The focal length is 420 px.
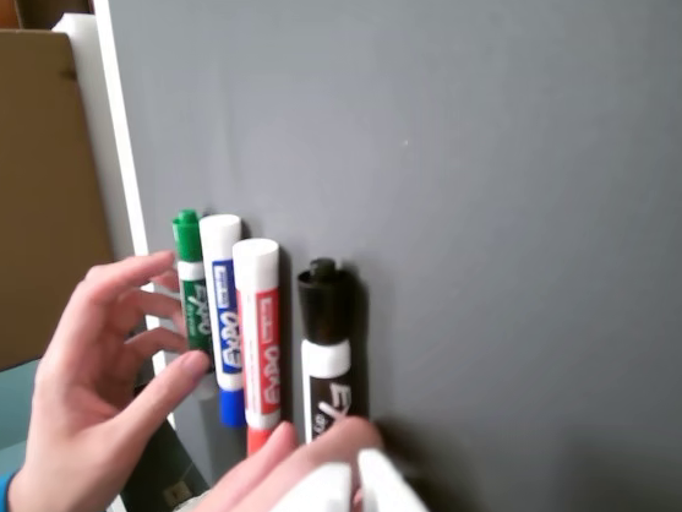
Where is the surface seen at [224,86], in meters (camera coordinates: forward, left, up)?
(0.185, 0.051, 0.075)

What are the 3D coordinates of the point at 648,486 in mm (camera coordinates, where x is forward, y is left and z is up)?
(84, -60, -45)

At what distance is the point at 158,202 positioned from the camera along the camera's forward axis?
30.3 cm

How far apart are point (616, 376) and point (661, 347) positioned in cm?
1.1

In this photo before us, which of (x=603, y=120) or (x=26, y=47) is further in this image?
(x=26, y=47)

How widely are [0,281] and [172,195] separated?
0.423m

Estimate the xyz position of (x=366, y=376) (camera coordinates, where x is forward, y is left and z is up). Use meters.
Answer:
(0.149, -0.009, -0.042)

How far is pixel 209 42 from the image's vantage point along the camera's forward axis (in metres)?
0.187

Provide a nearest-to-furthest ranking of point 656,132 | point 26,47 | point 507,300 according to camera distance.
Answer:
point 656,132, point 507,300, point 26,47

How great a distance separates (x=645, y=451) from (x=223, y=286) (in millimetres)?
164

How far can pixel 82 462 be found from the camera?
204 mm

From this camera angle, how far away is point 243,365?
19.5 centimetres

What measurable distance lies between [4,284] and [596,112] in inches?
26.38

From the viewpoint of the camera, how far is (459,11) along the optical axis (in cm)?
9.2

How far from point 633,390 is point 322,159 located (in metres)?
0.103

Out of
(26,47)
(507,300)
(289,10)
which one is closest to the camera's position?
(507,300)

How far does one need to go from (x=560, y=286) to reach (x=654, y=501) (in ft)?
0.147

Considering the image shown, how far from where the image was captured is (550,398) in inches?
3.80

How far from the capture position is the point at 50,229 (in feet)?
1.857

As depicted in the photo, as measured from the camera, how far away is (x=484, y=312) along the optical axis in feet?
0.345

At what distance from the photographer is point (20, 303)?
553 mm

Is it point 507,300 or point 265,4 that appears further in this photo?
point 265,4

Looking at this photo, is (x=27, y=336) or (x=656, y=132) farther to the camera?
(x=27, y=336)
